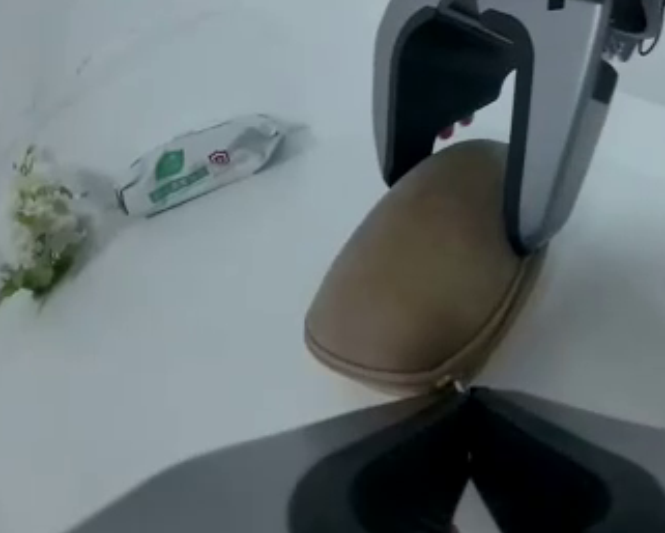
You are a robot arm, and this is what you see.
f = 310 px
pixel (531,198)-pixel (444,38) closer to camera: pixel (531,198)
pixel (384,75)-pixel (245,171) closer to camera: pixel (384,75)
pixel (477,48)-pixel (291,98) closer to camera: pixel (477,48)
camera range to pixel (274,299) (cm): 19.1
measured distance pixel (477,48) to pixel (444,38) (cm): 2.4
